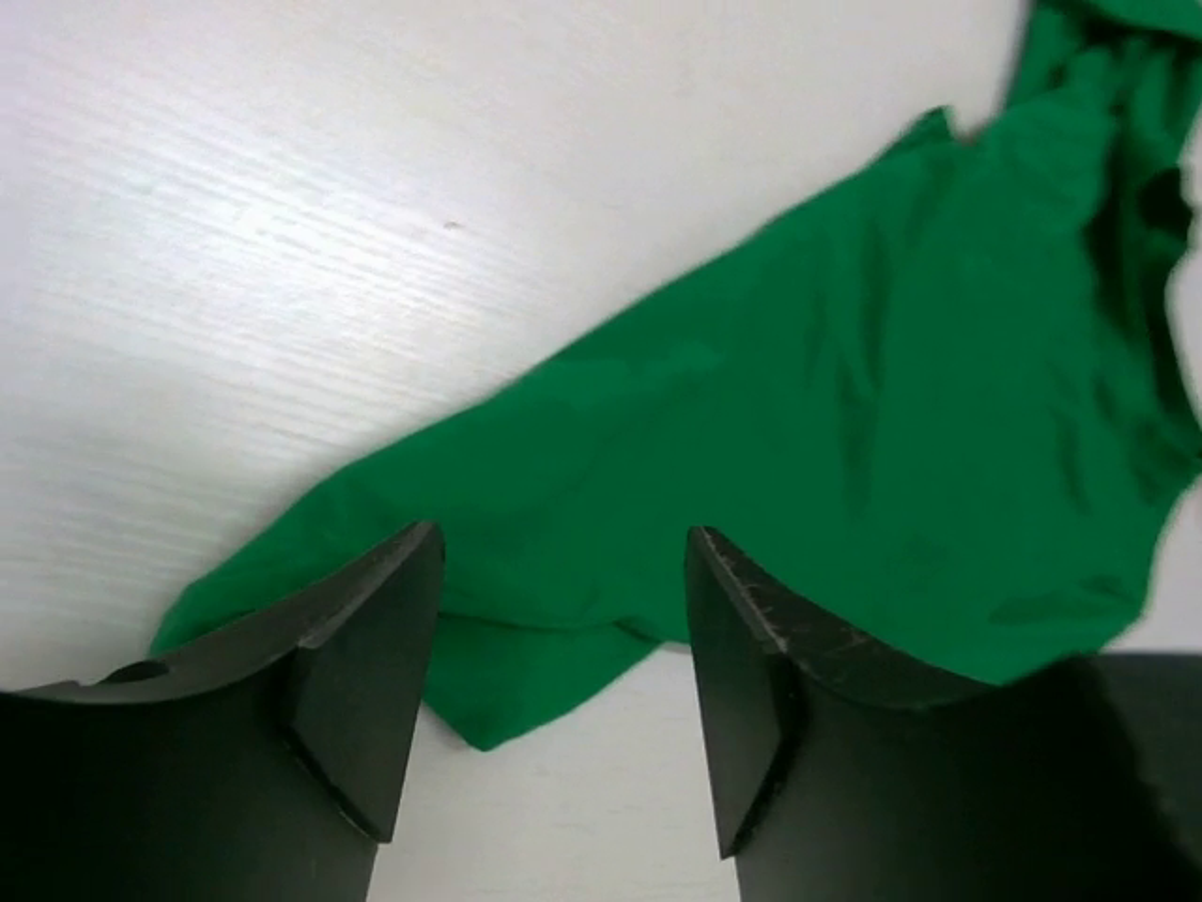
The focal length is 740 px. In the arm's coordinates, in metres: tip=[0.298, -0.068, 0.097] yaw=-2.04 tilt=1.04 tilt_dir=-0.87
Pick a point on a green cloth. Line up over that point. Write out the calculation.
Green cloth: at (789, 451)
Spot straight below the gripper: (418, 521)
Offset right in the picture ≈ 0.143 m
Offset up in the picture ≈ 0.024 m
Picture right, in the arm's axes = (cos(yaw), sin(yaw)) = (cos(-2.04), sin(-2.04)) = (-0.452, -0.892)
Picture up, in the arm's axes = (-sin(yaw), cos(yaw)) = (0.892, -0.452)
Move = offset right × picture right + offset up × picture up = 0.143 × (-0.452, -0.892) + 0.024 × (0.892, -0.452) = (-0.043, -0.138) m
Goal = tip + move = (0.298, -0.068) + (-0.043, -0.138) = (0.255, -0.206) m
Length of the move = √((-0.043)² + (-0.138)²) = 0.145 m
Lined up before moving (within 0.02 m)? 0.145 ≥ 0.02, so no
